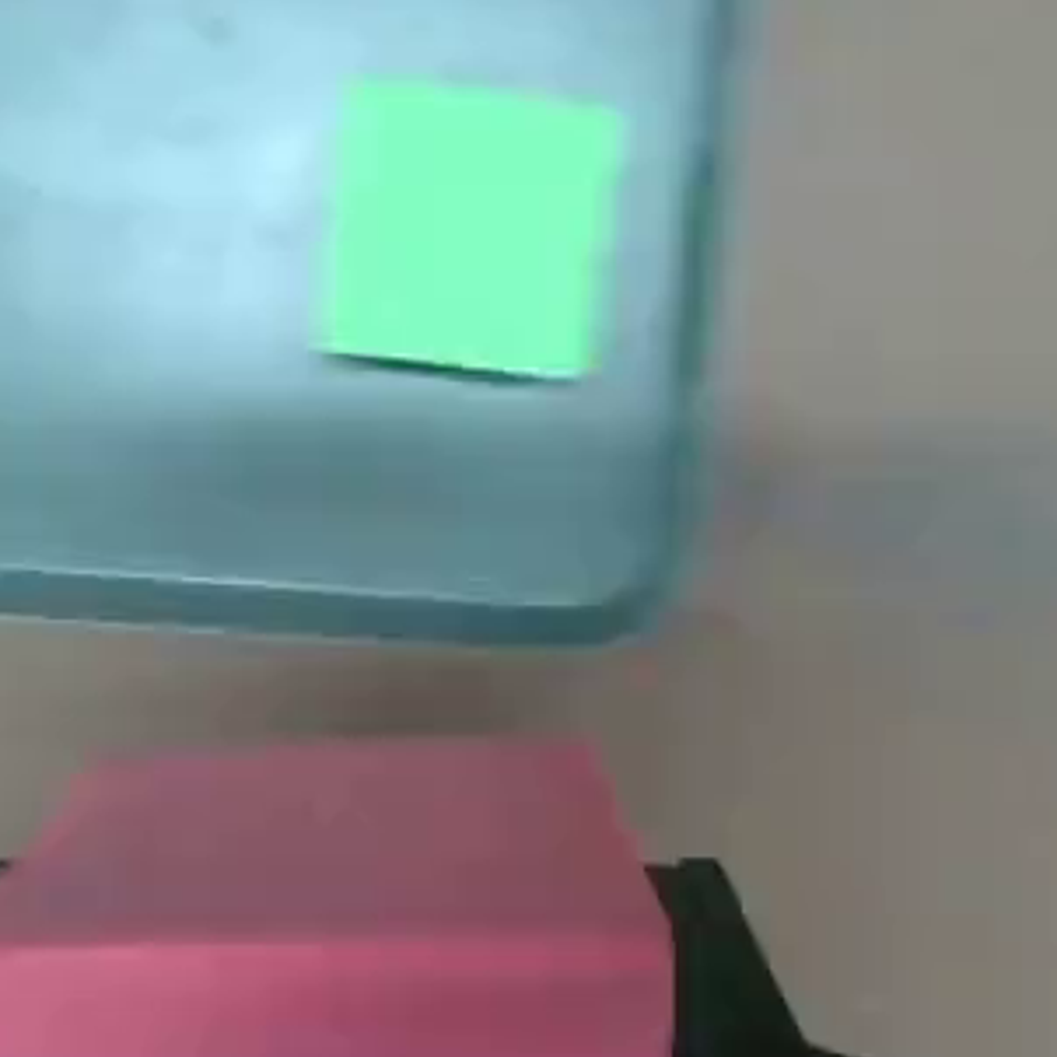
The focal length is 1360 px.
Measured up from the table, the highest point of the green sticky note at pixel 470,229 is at 2.5 in.
